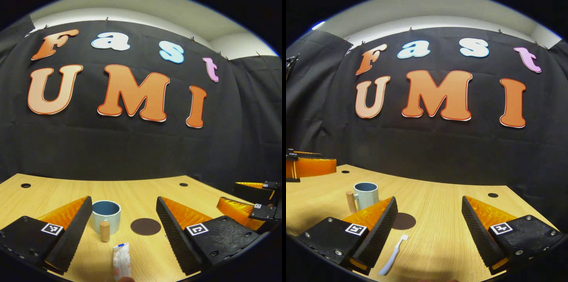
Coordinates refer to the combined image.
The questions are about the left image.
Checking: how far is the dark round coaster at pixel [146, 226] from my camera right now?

28.0 centimetres.

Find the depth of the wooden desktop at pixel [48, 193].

35.1 centimetres.

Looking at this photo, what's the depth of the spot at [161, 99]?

68.2 centimetres.

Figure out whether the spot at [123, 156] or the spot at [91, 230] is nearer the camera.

The spot at [91, 230].

